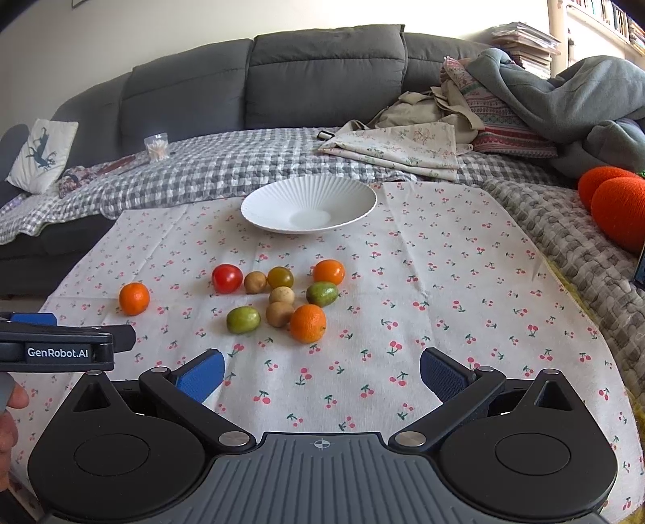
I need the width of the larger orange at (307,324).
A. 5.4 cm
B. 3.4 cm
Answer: B
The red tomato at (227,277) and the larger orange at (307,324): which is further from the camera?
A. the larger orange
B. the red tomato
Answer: B
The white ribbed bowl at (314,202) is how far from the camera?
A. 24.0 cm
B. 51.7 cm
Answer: B
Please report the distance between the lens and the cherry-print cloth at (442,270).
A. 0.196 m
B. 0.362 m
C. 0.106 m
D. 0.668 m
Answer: B
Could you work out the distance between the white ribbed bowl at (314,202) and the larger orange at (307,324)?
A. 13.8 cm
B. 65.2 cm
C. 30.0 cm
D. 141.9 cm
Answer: C
